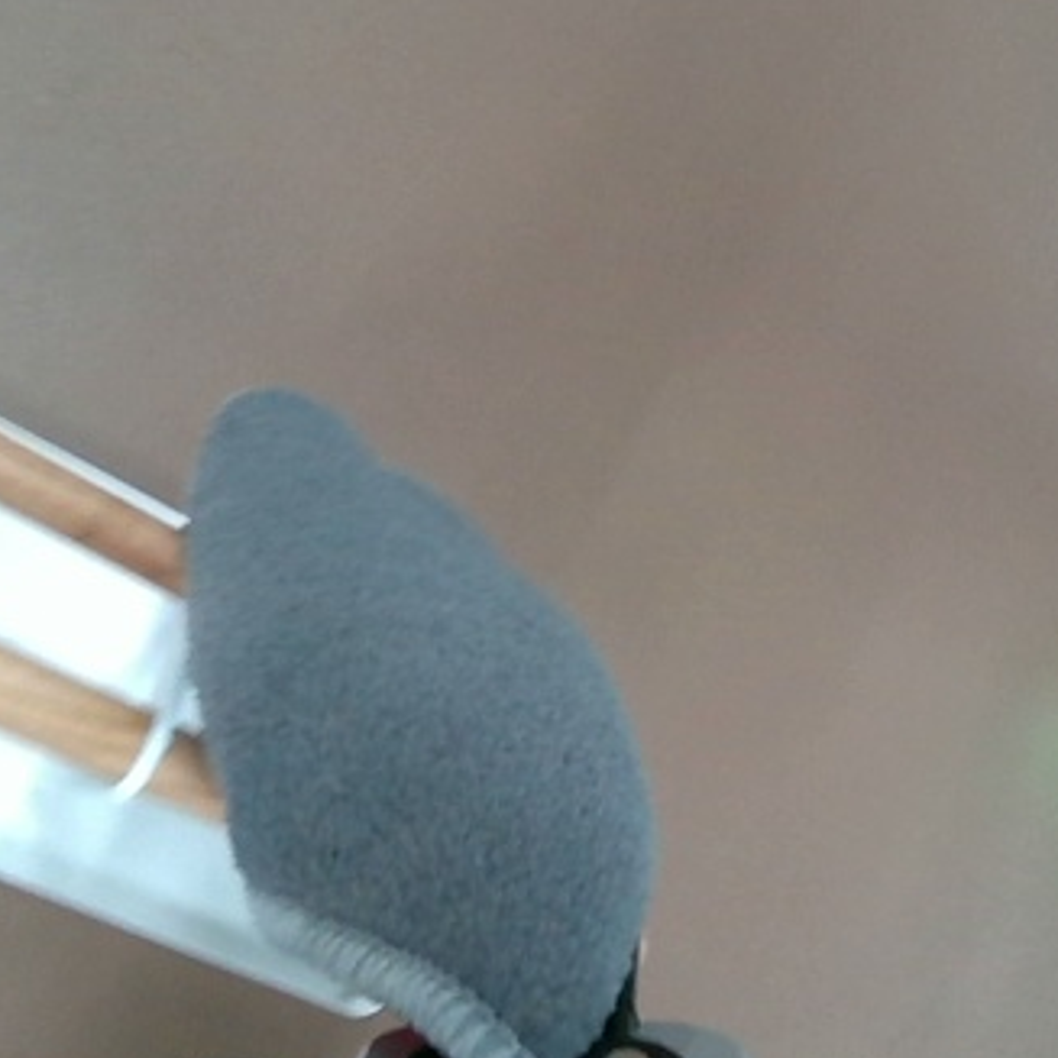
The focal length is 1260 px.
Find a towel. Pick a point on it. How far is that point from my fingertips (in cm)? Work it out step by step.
Where the fingertips would meet: pixel (571, 970), depth ≈ 16.4 cm
Towel: pixel (418, 745), depth ≈ 14.4 cm
Forward = object depth − fingertip depth = 14.4 − 16.4 = -2.0 cm
Right of the fingertips ≈ -1.6 cm
Down from the fingertips ≈ -3.4 cm
Distance = √(forward² + right² + down²) = √((-2.0)² + (-1.6)² + (-3.4)²) = 4.3 cm
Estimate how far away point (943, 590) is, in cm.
52.8
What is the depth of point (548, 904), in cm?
13.7
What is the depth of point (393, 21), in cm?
42.8
